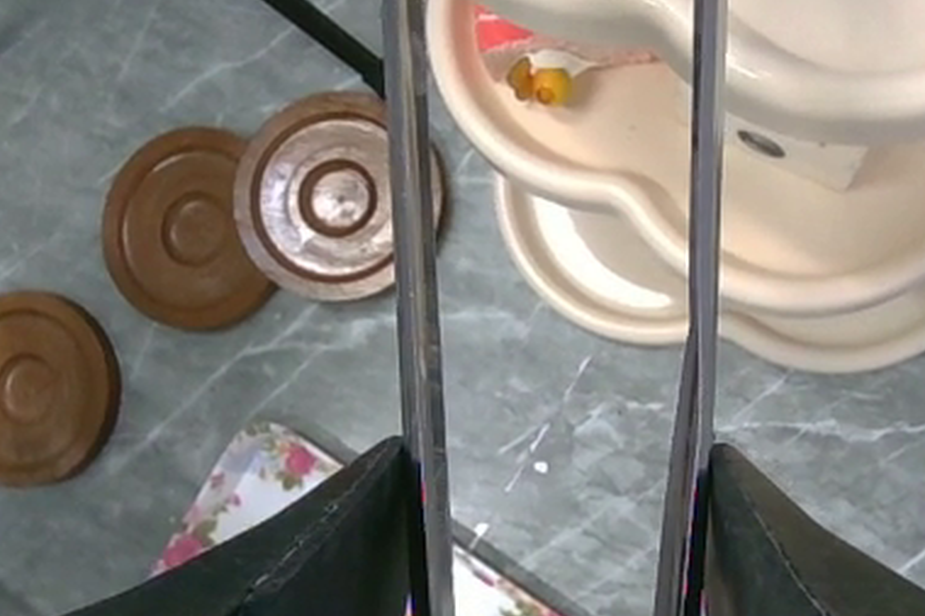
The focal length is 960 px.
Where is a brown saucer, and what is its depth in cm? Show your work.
Location: (27, 393)
Edges: (29, 293), (29, 485)
Apparent size = 485 - 293 = 192 px
True size ≈ 10.7 cm
Depth = focal length · true size / apparent size = 960 · 10.7 / 192 = 53.5 cm
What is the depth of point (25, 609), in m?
0.54
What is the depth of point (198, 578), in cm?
9.2
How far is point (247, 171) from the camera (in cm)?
50.0
